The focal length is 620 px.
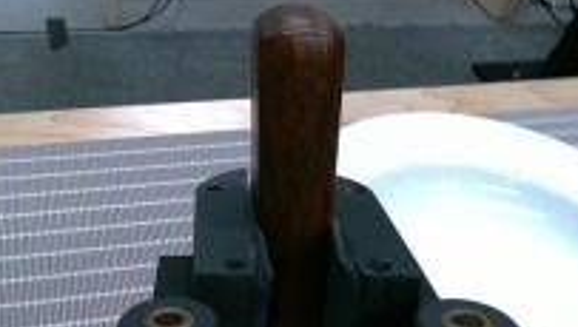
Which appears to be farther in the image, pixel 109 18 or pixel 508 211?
pixel 109 18

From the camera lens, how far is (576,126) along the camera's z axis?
16.52 inches

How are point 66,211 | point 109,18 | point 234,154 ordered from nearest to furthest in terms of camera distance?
point 66,211
point 234,154
point 109,18

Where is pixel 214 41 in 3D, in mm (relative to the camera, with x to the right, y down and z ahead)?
(-198, -320, 1628)

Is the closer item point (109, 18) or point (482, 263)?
point (482, 263)

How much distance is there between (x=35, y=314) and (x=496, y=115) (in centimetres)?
30.6

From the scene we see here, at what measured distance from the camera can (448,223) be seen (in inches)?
12.53

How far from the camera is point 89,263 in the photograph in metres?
0.273

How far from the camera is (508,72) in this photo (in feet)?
5.627

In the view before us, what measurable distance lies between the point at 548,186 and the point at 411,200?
68mm

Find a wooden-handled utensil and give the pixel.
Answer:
(297,92)

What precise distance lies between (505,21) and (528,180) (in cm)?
177.4

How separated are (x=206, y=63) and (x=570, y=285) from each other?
4.327 ft

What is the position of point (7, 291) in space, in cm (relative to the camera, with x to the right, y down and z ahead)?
(-12.2, 5.5, 25.5)

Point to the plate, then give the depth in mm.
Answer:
(548, 263), 313 mm

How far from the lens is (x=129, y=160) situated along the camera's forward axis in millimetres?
326

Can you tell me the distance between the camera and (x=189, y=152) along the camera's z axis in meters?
0.340

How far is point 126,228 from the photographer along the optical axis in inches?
11.48

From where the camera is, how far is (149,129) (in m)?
0.347
